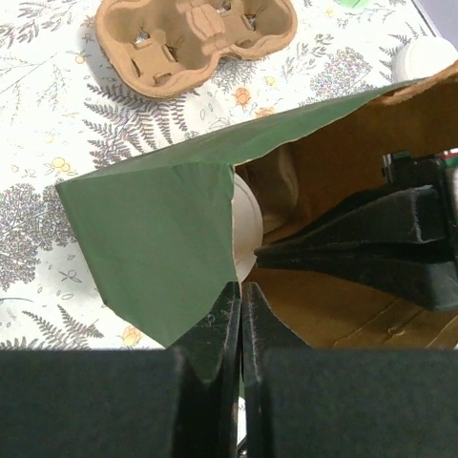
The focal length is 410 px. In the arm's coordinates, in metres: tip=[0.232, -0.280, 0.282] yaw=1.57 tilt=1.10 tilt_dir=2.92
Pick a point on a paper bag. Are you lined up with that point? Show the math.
Paper bag: at (148, 205)
Spot straight below the gripper: (135, 299)
Gap right in the image ≈ -0.029 m (measured parallel to the ground, though from here the point appears right of the landing spot)
Gap up in the image ≈ 0.037 m
Image right, in the arm's axes = (cos(yaw), sin(yaw)) = (cos(1.57), sin(1.57)) = (0.001, 1.000)
Image up, in the arm's axes = (-sin(yaw), cos(yaw)) = (-1.000, 0.001)
Move = gap right × image right + gap up × image up = -0.029 × (0.001, 1.000) + 0.037 × (-1.000, 0.001) = (-0.037, -0.029) m
Goal = tip + move = (0.232, -0.280) + (-0.037, -0.029) = (0.195, -0.309) m
Length of the move = √((-0.037)² + (-0.029)²) = 0.047 m
Lined up (within 0.02 m)? 0.047 ≥ 0.02, so no
